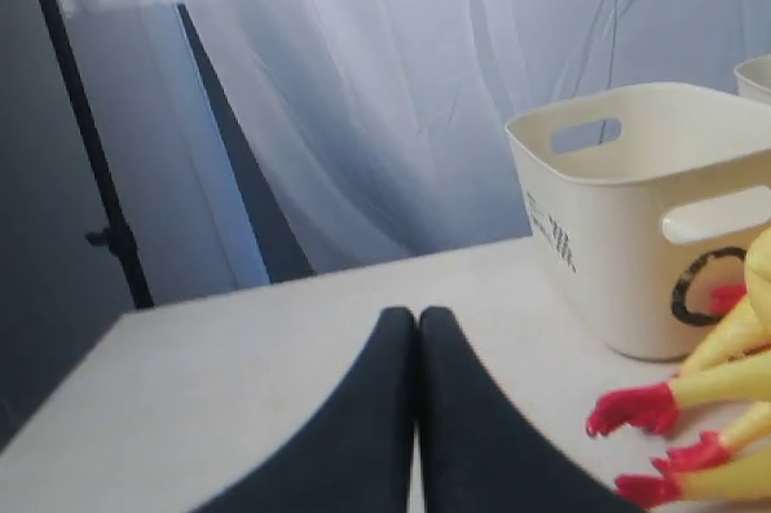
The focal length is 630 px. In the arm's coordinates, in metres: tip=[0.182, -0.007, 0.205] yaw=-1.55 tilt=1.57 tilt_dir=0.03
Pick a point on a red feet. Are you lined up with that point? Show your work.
Red feet: pixel (644, 407)
Where the gripper would land, going straight down: below the image
Error right in the image ≈ 0.080 m
Error up in the image ≈ 0.153 m
Image right, in the arm's axes = (cos(yaw), sin(yaw)) = (cos(-1.55), sin(-1.55)) = (0.021, -1.000)
Image up, in the arm's axes = (-sin(yaw), cos(yaw)) = (1.000, 0.021)
Move = error right × image right + error up × image up = 0.080 × (0.021, -1.000) + 0.153 × (1.000, 0.021) = (0.155, -0.077) m
Goal = tip + move = (0.182, -0.007) + (0.155, -0.077) = (0.337, -0.084) m
Distance to move = √(0.155² + (-0.077)²) = 0.173 m
Lined up (within 0.02 m)? 0.173 ≥ 0.02, so no
